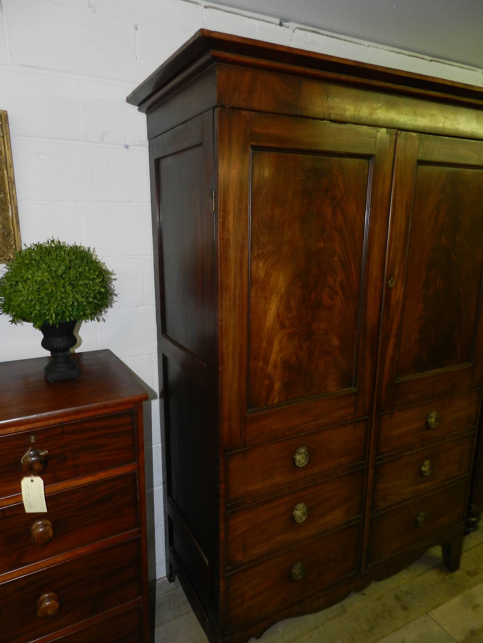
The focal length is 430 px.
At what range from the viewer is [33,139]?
132cm

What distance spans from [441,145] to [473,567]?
5.79ft

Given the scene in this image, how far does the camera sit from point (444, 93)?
4.25ft

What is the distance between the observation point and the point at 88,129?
1396mm

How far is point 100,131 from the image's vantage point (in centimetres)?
141

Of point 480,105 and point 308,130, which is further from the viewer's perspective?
point 480,105

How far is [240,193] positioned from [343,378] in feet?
2.19

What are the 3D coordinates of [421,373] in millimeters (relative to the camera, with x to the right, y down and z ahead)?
(637, 183, 1519)

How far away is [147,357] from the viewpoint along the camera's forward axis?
5.38 feet

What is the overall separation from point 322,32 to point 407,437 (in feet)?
5.29

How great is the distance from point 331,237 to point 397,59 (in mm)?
1222

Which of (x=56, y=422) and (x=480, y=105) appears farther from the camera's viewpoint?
(x=480, y=105)

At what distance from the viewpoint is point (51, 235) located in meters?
1.39

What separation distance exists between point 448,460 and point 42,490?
1.46m

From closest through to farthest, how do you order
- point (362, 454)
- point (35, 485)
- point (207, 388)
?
point (35, 485)
point (207, 388)
point (362, 454)

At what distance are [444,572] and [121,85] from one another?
2.30 metres

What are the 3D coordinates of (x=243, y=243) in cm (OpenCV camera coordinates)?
(0, -20, 109)

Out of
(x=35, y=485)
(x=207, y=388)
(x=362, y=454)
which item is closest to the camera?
(x=35, y=485)

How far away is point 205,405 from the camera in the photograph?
1.25 metres

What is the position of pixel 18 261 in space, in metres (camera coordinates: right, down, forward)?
(-0.58, -0.16, 1.12)

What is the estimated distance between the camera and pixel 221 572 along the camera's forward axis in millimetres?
1269

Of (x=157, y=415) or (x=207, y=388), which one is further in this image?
(x=157, y=415)

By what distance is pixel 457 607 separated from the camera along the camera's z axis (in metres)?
1.68
